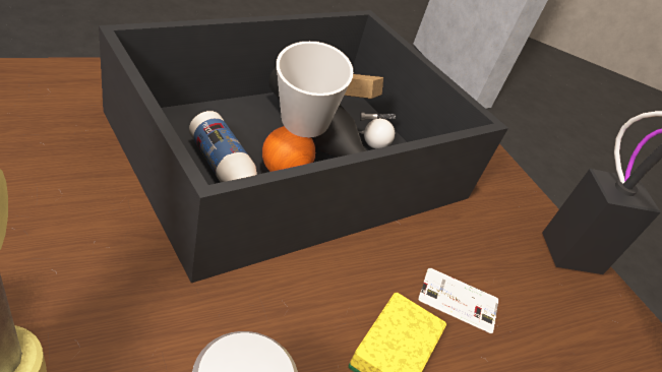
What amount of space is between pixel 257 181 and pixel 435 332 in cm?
22.8

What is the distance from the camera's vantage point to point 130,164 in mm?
647

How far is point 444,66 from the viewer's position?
7.831 feet

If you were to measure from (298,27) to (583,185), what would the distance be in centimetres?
42.5

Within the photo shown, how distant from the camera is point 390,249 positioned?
0.649 metres

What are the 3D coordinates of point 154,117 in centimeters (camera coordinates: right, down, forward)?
(-17.3, -6.7, 53.3)

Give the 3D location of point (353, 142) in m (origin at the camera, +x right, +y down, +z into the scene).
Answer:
(0.028, -0.054, 0.699)

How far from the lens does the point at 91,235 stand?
55.8cm

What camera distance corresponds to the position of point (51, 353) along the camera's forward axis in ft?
1.494

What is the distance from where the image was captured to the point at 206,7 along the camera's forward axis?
7.768ft

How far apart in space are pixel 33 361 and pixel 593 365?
547mm

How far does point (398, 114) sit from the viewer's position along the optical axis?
2.701 feet

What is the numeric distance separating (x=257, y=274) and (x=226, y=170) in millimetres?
130

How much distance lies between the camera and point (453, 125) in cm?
73.8

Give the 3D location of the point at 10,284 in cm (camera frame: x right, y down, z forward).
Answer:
(-29.7, 9.1, 49.4)

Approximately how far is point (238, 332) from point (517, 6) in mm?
1919

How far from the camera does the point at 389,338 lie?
518mm
